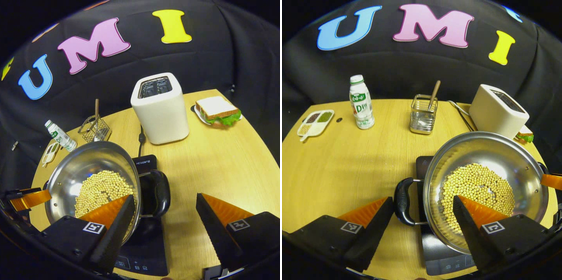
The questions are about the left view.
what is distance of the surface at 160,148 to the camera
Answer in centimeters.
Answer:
About 35.8 centimeters.
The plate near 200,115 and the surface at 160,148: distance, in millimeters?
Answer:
About 179 millimeters.
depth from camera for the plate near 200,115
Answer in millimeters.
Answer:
About 363 millimeters.
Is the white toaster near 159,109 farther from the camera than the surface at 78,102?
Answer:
No.
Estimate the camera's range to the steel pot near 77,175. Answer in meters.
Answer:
About 0.296 meters.
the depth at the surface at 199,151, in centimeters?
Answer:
About 29.6 centimeters.
